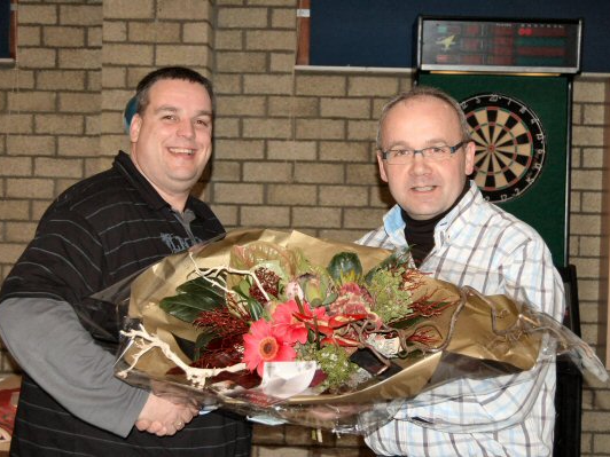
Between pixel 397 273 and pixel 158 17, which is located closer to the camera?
pixel 397 273

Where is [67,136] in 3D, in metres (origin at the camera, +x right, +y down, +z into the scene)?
(-1.35, -0.52, 4.16)

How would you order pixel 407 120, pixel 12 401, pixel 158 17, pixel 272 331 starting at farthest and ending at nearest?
pixel 158 17
pixel 12 401
pixel 407 120
pixel 272 331

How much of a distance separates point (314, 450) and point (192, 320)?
2857 millimetres

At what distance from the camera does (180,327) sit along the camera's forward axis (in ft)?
4.80

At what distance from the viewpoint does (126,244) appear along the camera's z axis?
1.92 metres

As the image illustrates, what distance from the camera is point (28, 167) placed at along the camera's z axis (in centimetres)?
417

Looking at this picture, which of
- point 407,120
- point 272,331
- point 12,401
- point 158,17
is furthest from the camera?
point 158,17

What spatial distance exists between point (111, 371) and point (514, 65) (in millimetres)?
2672

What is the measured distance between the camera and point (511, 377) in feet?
4.46

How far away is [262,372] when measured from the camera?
1275mm

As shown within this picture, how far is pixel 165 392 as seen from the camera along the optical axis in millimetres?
1486

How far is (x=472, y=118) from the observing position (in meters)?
3.68

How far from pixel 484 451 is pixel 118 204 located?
43.8 inches

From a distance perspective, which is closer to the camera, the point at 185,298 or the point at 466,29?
the point at 185,298

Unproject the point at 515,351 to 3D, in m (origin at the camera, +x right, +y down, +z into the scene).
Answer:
(0.38, 0.22, 1.33)

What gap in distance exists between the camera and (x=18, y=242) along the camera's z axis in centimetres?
417

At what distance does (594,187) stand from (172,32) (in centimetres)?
242

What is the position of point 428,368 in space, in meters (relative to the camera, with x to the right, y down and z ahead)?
(0.21, 0.24, 1.27)

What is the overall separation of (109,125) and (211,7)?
0.83 metres

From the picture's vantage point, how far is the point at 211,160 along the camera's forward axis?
4094mm

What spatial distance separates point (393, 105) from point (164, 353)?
899 millimetres
